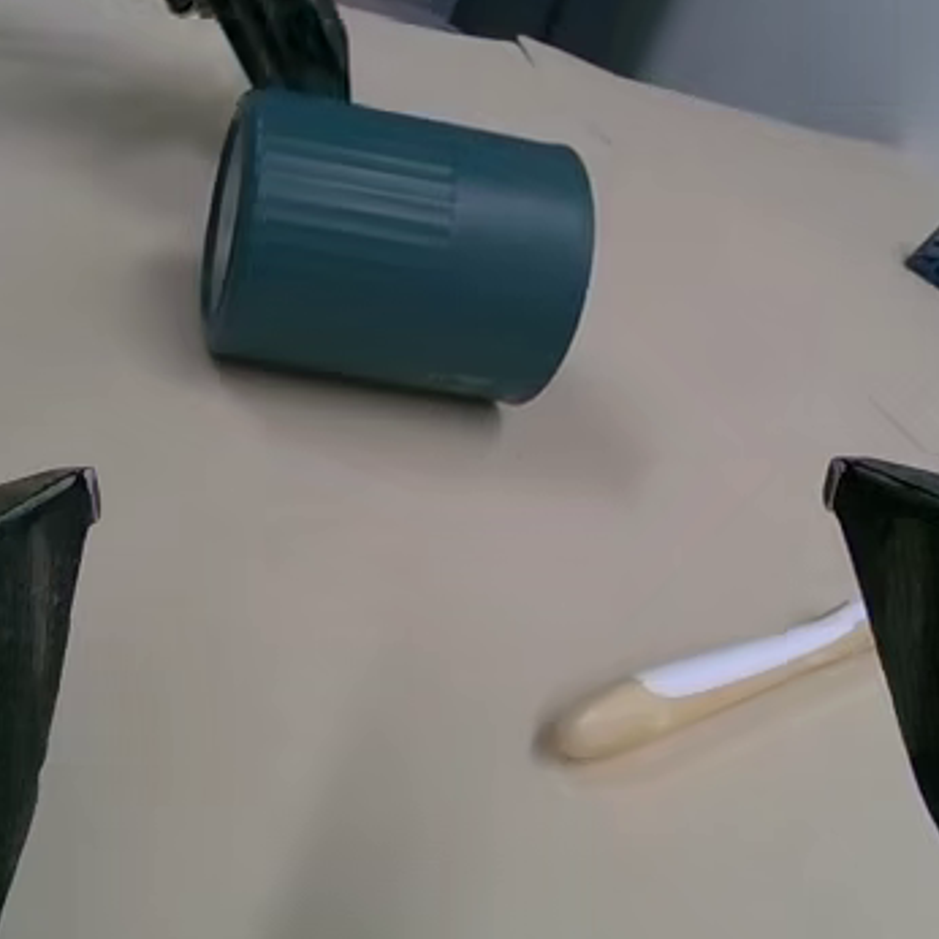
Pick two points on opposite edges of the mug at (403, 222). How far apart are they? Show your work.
True span ≈ 7.6 cm
Opposite edges: (376, 387), (421, 119)
Span in the image = sqrt((421 - 376)^2 + (387 - 119)^2) = 272 px
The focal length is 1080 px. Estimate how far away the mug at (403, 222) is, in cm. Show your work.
Distance = focal length * true span / span in the image = 1080 * 7.6 / 272 = 30.2 cm
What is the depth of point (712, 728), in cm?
24.9
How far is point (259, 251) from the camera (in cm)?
27.1
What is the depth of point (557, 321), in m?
0.30
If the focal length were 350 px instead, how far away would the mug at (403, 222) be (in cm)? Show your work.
Distance = focal length * true span / span in the image = 350 * 7.6 / 272 = 9.8 cm
